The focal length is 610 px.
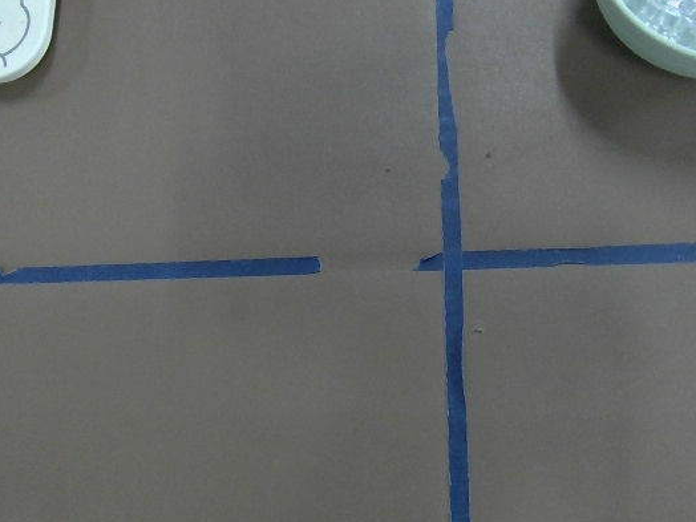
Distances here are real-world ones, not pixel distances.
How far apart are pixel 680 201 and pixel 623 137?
4.4 centimetres

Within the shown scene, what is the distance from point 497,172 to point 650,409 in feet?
0.471

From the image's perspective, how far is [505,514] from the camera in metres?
0.308

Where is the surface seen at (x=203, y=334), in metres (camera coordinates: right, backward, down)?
(-0.081, -0.344, 0.041)

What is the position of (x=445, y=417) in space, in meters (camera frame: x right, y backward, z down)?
(0.051, -0.319, 0.082)

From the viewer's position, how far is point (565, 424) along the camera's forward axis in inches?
12.26

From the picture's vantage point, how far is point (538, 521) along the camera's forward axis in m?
0.306

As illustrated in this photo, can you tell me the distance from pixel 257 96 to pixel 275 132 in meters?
0.026

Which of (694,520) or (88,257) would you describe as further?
(88,257)

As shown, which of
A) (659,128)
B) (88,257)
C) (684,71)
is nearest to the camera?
(684,71)

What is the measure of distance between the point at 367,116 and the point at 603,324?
0.170m

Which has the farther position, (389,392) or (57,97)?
(57,97)

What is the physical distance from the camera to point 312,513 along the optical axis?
32.1 cm

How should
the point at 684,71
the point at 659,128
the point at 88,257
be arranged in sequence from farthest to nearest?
the point at 88,257
the point at 659,128
the point at 684,71

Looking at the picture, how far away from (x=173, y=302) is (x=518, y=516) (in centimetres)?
21.7

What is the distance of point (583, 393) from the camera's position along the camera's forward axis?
31.3 cm

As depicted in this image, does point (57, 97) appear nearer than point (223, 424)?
No

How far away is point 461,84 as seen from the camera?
34.7 centimetres

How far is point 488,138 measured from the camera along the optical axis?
34.0 centimetres

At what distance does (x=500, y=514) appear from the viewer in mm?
308

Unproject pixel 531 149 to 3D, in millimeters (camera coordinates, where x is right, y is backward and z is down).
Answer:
(100, -336, -61)

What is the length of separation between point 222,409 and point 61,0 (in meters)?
0.280

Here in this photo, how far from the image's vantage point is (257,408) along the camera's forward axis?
0.333 m
